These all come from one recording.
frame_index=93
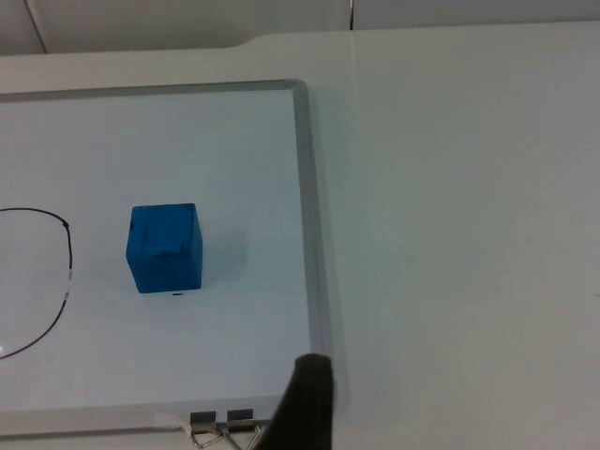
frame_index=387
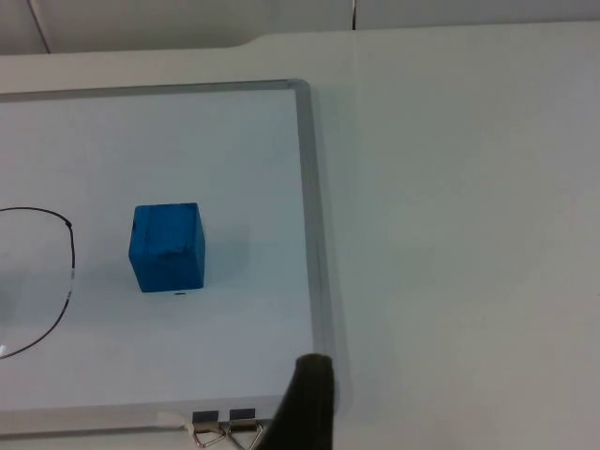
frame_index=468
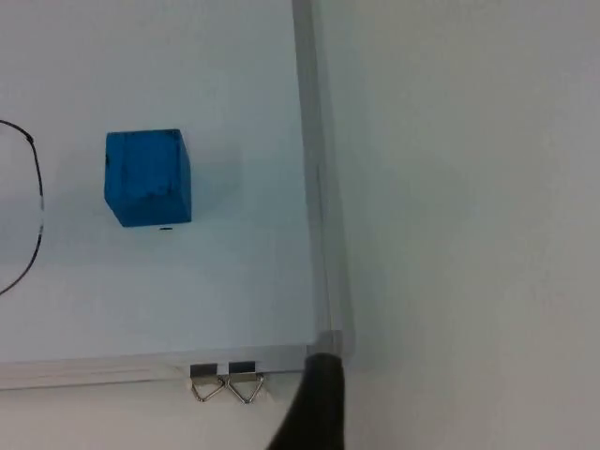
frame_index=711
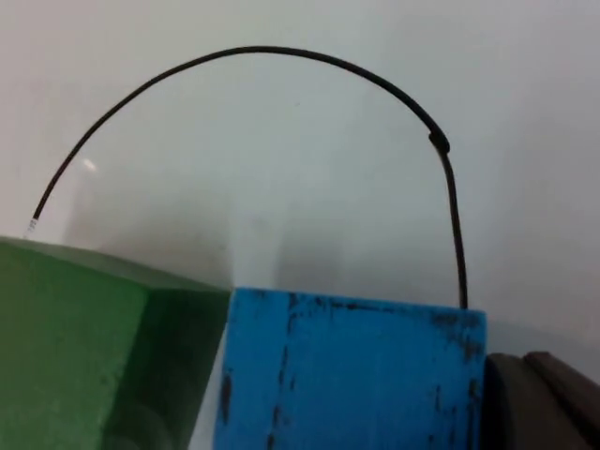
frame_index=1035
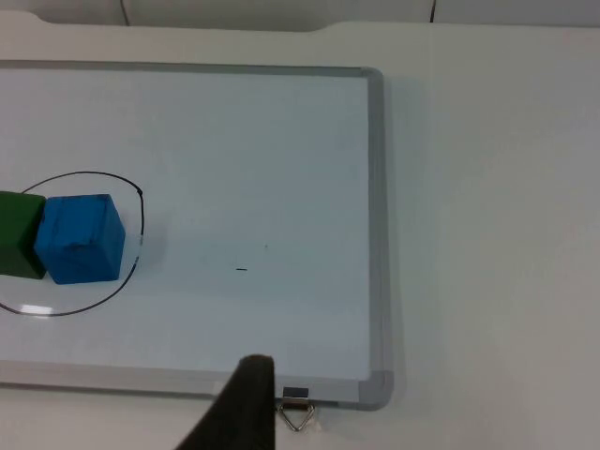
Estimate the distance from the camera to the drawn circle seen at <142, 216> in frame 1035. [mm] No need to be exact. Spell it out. five hundred one millimetres
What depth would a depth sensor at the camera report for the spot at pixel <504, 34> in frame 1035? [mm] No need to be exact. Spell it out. six hundred eighty-two millimetres
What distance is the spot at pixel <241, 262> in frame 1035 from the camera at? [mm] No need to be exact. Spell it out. four hundred sixty-seven millimetres
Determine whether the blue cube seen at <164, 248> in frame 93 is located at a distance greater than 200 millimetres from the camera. yes
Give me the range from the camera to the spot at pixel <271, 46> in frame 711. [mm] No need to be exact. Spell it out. one hundred seventy-nine millimetres
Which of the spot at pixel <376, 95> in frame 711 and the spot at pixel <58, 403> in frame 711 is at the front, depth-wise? the spot at pixel <58, 403> in frame 711
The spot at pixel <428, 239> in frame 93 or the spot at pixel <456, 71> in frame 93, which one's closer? the spot at pixel <428, 239> in frame 93
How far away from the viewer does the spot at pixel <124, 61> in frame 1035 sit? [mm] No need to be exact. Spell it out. six hundred sixty-four millimetres
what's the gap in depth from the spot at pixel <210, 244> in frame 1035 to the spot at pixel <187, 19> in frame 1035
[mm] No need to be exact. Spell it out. two hundred sixty-three millimetres
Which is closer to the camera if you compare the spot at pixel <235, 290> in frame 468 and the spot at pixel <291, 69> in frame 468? the spot at pixel <235, 290> in frame 468
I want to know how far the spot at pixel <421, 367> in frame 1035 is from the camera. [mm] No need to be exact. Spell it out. four hundred eight millimetres
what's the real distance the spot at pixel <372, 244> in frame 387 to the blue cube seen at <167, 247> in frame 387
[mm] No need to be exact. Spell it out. one hundred seventy-three millimetres
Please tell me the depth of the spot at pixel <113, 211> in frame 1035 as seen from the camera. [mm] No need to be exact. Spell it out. four hundred fifty-four millimetres
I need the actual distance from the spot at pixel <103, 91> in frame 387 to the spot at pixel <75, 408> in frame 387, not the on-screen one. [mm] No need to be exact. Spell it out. three hundred seventy-four millimetres
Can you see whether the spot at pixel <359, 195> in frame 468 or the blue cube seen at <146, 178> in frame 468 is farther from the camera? the spot at pixel <359, 195> in frame 468
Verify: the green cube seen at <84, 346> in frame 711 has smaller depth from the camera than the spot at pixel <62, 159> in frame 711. yes
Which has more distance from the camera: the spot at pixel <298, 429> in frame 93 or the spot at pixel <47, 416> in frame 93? the spot at pixel <47, 416> in frame 93
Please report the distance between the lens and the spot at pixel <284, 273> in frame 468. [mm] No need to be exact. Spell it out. three hundred ninety-four millimetres
